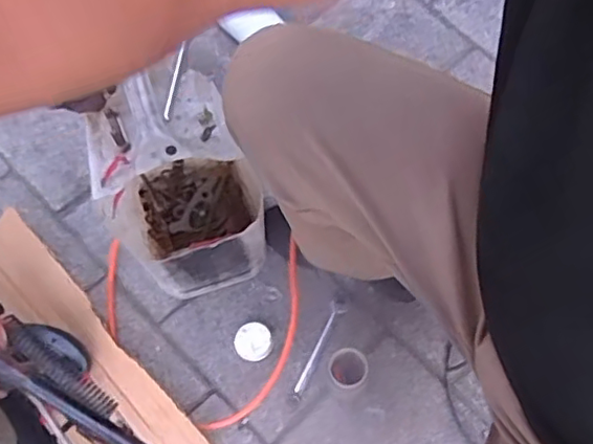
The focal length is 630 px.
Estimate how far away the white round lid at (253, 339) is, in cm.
95.0
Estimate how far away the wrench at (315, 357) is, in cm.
96.0
